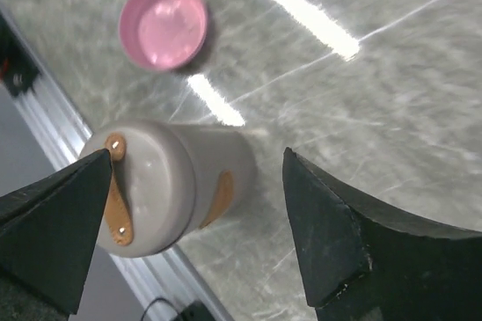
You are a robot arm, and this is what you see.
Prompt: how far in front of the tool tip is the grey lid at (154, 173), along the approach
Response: 4.5 cm

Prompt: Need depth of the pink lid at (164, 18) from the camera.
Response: 43.3 cm

